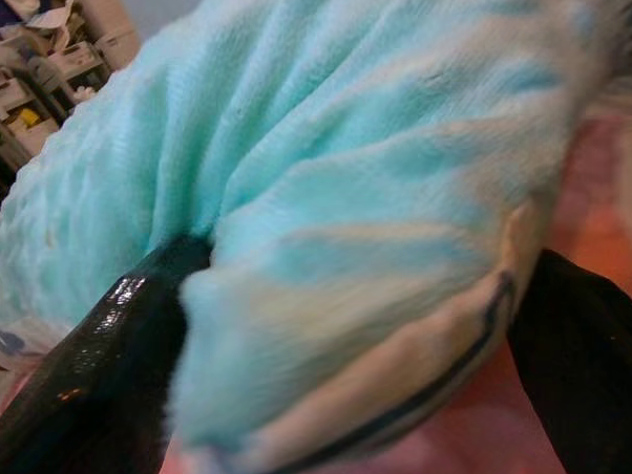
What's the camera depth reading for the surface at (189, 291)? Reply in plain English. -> Roughly 7.1 cm from the viewpoint.
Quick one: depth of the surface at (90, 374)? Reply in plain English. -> 6.0 cm.
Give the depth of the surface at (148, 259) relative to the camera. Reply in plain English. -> About 8.1 cm.
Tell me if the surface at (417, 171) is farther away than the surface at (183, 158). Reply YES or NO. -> NO
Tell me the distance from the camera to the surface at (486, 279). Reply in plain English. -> I'd estimate 6.4 cm.
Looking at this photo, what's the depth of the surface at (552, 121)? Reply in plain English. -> That's 7.0 cm.
